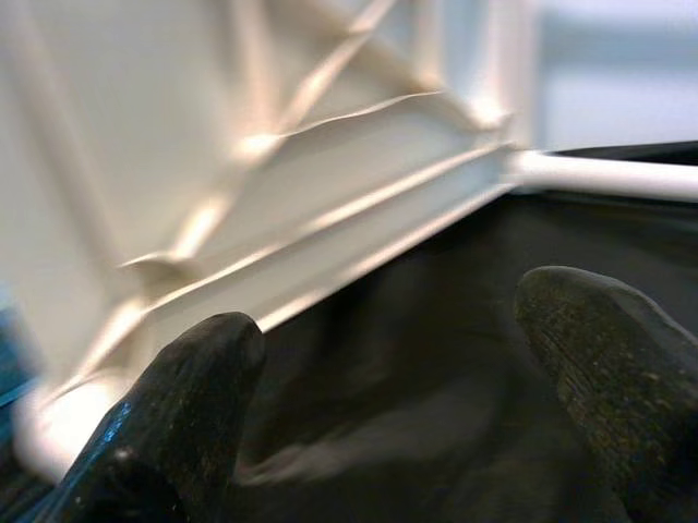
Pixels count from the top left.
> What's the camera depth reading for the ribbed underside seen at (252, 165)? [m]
0.253
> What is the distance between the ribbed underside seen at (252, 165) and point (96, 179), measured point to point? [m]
0.083
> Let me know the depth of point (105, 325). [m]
0.211
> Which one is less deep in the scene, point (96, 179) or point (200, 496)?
point (200, 496)
